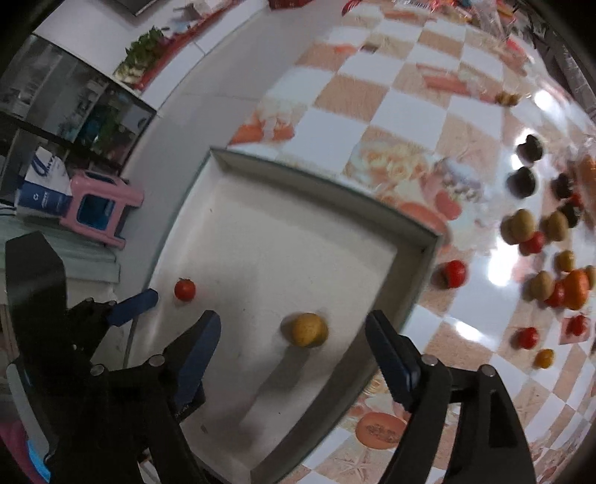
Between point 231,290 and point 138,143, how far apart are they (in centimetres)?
161.2

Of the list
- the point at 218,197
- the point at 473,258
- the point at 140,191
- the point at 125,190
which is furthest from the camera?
the point at 140,191

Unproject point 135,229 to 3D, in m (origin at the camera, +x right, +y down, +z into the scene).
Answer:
(-0.906, -0.144, 1.089)

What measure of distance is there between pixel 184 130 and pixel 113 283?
101.0 centimetres

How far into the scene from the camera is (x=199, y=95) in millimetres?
1100

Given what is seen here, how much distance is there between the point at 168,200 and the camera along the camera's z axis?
1.02m

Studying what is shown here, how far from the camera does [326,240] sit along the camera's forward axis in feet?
0.59

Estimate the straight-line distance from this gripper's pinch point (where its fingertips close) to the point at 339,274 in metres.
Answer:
0.06

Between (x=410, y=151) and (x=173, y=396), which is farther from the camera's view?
(x=410, y=151)

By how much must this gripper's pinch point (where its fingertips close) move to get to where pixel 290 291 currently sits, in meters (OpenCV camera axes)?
(-0.003, -0.007, 0.052)

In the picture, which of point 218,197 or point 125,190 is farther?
point 125,190

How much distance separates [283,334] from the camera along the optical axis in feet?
0.58

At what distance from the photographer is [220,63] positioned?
1110 millimetres

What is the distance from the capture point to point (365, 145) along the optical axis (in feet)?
0.60

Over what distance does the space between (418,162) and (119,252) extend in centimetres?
151.1

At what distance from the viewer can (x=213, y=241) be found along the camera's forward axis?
0.696 ft

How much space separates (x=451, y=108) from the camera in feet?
0.52

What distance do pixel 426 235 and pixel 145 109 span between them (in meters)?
1.73

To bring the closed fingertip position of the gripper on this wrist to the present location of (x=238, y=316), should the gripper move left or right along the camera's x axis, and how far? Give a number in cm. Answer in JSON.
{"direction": "left", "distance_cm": 4.8}

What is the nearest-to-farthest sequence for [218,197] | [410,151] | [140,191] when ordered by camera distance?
[410,151] < [218,197] < [140,191]

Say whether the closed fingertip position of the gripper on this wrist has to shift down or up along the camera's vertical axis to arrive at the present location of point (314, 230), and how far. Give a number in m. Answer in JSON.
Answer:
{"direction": "up", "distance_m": 0.055}

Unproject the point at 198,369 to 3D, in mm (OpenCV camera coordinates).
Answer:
(-38, 47, 78)

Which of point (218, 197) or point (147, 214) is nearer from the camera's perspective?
point (218, 197)

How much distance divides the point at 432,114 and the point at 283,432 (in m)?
0.33

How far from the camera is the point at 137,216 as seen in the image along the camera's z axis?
1.10 metres

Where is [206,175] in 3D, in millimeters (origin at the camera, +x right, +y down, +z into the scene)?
(-84, -77, 205)

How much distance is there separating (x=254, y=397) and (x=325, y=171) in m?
0.21
